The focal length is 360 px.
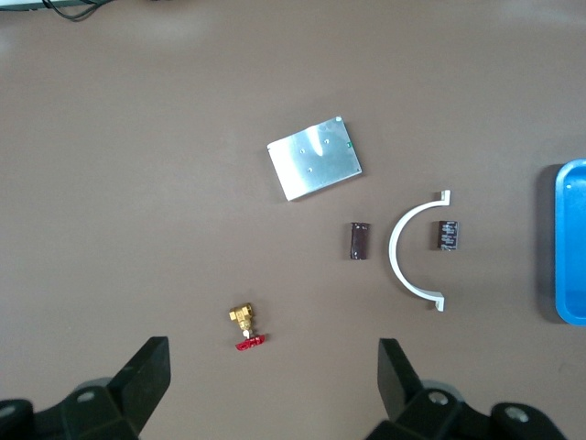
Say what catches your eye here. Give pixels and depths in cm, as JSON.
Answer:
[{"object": "table", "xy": [276, 367], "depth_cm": 63.9}]

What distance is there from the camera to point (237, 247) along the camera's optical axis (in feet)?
2.094

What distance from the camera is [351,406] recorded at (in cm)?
62.8

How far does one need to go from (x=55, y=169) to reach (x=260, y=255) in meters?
0.424

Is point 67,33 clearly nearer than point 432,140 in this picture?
No

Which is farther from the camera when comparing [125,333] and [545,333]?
[125,333]

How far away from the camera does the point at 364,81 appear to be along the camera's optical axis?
1.991 feet

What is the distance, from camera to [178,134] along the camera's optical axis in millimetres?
641

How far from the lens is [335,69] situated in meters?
0.611

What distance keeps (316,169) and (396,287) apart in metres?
0.246

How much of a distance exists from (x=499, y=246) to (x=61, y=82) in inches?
33.09

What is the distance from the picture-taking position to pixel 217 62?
0.630 metres

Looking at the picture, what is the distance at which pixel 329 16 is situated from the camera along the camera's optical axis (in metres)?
0.609

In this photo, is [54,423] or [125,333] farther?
[125,333]

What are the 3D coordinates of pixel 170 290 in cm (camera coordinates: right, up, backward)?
(-23.1, -12.2, -65.2)

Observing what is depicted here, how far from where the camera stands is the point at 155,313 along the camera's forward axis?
65.7cm

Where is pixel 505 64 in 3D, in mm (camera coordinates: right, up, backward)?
(349, 265, -585)

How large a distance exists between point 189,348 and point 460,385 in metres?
0.484
